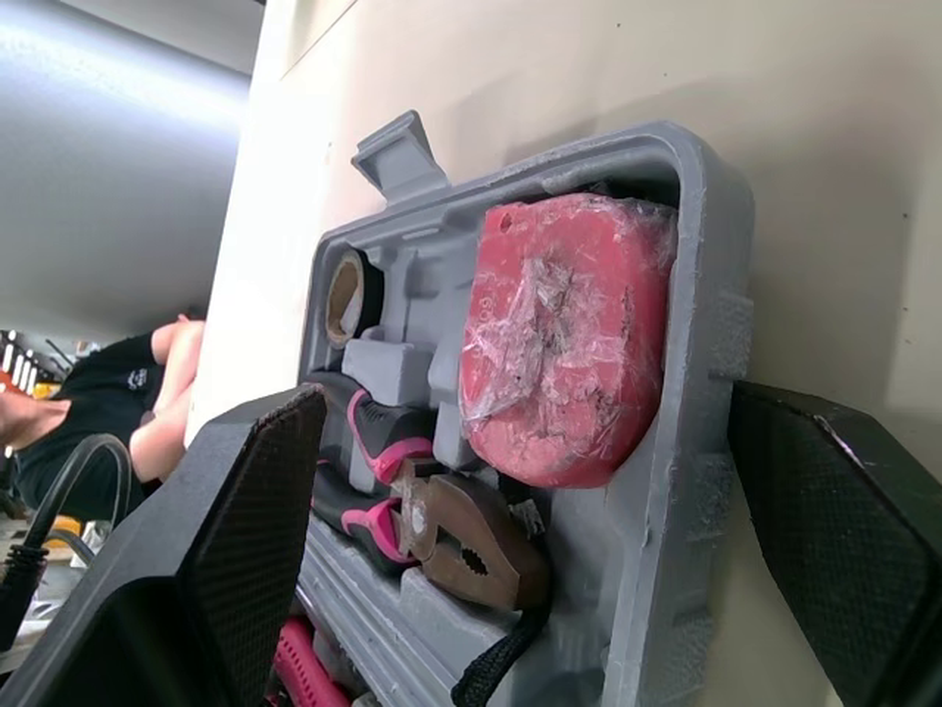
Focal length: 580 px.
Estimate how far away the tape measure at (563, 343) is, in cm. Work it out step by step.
True size ≈ 5.2 cm
Endpoints: (549, 486), (579, 193)
Size in the image = √((579 - 549)² + (486 - 193)²) = 295 px
Depth = focal length · true size / size in the image = 580 · 5.2 / 295 = 10.2 cm
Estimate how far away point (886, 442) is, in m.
0.068
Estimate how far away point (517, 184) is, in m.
0.124
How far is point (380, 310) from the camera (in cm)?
21.0
